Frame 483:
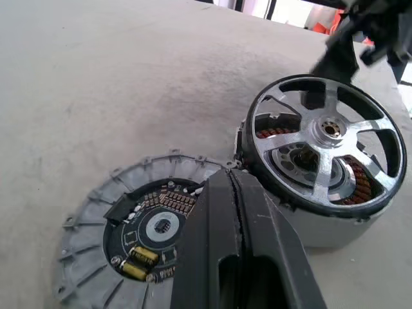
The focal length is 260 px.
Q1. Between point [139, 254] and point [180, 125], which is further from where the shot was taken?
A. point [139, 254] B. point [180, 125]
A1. B.

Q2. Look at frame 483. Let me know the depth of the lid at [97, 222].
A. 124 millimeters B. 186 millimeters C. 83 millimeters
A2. A.

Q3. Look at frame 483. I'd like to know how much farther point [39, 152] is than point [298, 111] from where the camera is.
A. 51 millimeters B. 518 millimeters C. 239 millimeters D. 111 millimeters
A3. A.

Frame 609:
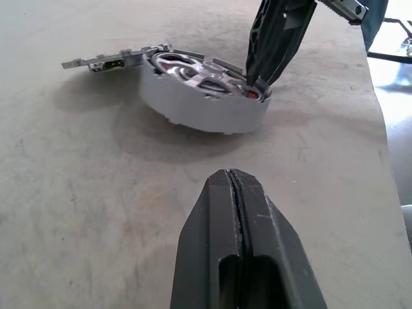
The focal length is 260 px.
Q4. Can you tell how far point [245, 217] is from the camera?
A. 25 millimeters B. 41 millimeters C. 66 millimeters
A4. C.

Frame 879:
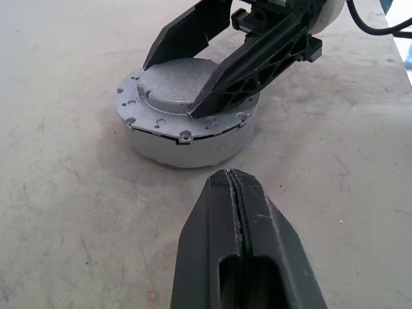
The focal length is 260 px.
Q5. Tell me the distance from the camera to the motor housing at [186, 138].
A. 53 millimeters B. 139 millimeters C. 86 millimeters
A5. B.

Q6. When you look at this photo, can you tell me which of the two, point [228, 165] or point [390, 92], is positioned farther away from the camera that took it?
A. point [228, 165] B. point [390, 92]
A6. B.

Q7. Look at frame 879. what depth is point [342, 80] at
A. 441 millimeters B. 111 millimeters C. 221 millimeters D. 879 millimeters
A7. C.

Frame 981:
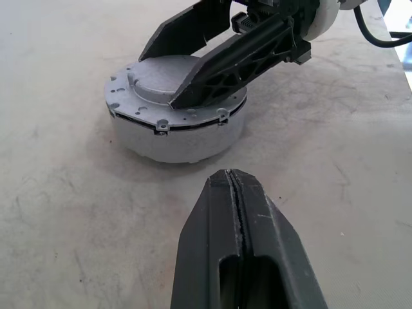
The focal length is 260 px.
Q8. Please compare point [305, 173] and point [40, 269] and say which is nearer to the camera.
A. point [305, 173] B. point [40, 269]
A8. B.

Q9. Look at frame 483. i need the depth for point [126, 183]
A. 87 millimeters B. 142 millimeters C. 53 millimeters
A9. B.

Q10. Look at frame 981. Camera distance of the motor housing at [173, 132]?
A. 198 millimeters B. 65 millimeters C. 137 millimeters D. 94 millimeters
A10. C.

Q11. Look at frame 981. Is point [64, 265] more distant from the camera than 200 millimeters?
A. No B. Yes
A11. A.

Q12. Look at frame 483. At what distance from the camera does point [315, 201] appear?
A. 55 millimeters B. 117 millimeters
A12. B.

